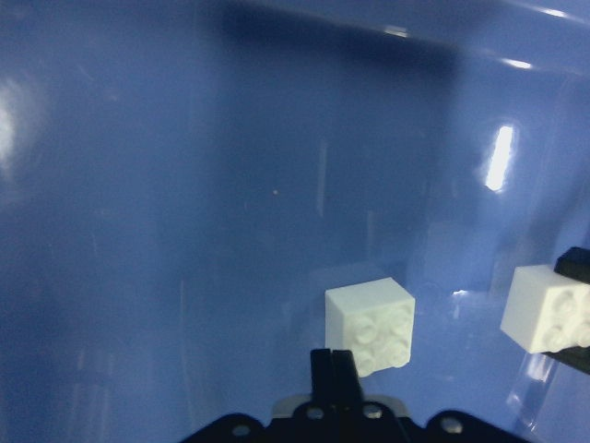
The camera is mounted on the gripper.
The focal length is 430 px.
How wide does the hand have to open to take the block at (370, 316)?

I'd estimate 36 millimetres.

